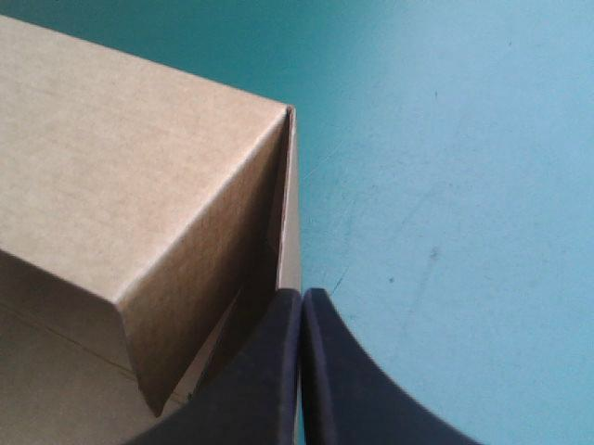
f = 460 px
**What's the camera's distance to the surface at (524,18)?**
41.8 centimeters

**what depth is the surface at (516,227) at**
33.8 centimeters

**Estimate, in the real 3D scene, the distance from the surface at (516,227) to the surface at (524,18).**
20.7 centimeters

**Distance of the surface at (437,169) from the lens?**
36.1 centimeters

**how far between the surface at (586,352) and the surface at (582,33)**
27.5 centimeters

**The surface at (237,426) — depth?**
6.3 centimeters

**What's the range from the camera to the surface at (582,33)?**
40.6 centimeters

